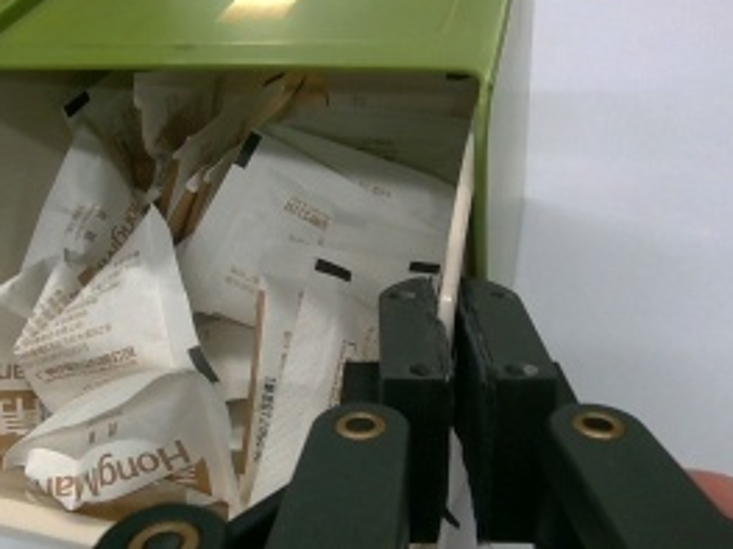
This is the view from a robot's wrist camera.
Measure the straight-line distance from the point at [689, 96] to the point at [85, 235]. [inches]
Answer: Somewhere around 11.3 inches.
Can you tell me which is farther away, the point at [185, 1] or the point at [689, 96]?
Answer: The point at [689, 96] lies farther out.
Does the camera see the point at [714, 207] from a shorter distance than the point at [137, 157]? (Y/N)
Answer: N
How far from the camera would you say the point at [533, 213] is? [inches]
Answer: That's 10.4 inches.
Report the depth value at the point at [85, 235]. [inches]
Answer: Roughly 6.6 inches.
